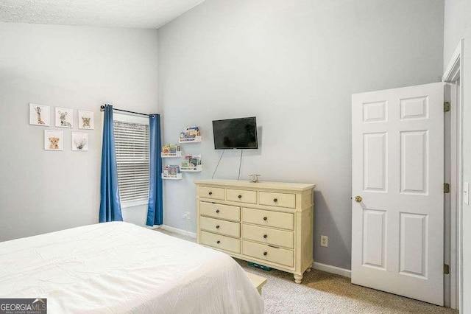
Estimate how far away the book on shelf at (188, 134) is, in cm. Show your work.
Opposite edges: (180, 133), (199, 133)
Physical size ~ 32.6 cm
Apparent size = 199 - 180 = 19 px
Focal length ~ 250 px
Distance = focal length * physical size / apparent size = 250 * 32.6 / 19 = 428.9 cm
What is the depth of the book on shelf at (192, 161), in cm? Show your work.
Opposite edges: (181, 163), (201, 163)
Physical size ~ 33.9 cm
Apparent size = 201 - 181 = 20 px
Distance = focal length * physical size / apparent size = 250 * 33.9 / 20 = 423.8 cm
